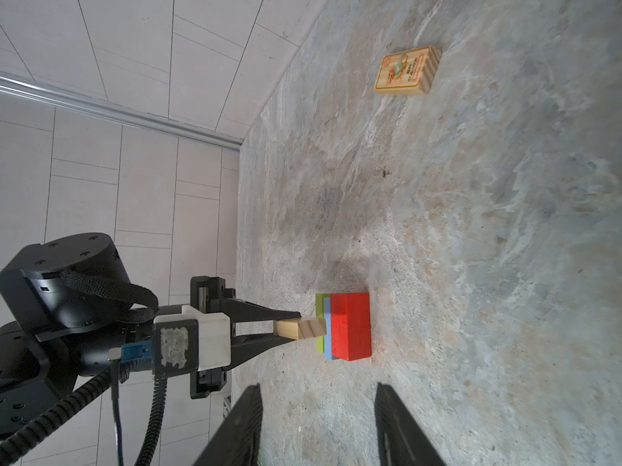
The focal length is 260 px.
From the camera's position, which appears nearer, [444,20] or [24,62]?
[444,20]

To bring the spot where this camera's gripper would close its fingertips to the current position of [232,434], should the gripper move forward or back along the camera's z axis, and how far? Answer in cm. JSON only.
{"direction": "back", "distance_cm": 2.5}

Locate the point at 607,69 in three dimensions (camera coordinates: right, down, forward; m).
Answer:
(0.147, -0.076, 0.132)

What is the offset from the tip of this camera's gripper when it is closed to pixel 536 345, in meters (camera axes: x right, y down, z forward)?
(0.127, 0.003, 0.051)

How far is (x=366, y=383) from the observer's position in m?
0.26

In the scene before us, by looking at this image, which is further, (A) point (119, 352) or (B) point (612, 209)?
(A) point (119, 352)

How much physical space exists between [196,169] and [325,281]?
25.24 inches

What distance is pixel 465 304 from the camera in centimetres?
17.9

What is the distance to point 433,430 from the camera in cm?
18.9

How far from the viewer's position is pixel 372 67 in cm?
29.6

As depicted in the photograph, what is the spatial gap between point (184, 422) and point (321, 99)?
82.9cm

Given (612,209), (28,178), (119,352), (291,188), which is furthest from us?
(28,178)

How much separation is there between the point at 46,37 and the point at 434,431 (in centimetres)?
83.0

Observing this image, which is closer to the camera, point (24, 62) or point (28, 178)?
point (24, 62)

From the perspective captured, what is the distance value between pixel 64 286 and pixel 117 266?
0.119 feet

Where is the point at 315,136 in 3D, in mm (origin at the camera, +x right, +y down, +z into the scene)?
(6, -133, 398)

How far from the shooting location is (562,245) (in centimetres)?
13.7

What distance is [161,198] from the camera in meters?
0.76

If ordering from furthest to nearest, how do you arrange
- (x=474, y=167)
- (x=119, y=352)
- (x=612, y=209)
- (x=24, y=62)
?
(x=24, y=62) → (x=119, y=352) → (x=474, y=167) → (x=612, y=209)

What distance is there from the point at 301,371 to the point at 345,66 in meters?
0.39

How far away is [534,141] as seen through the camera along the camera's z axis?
15.5cm

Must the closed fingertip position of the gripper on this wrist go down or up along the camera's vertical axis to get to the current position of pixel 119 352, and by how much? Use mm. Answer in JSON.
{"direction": "down", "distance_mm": 34}

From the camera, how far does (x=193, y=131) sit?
796mm

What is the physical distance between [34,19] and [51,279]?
568 millimetres

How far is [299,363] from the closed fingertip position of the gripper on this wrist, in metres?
0.32

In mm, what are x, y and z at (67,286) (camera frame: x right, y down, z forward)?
(-174, 35, 190)

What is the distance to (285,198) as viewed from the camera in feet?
1.57
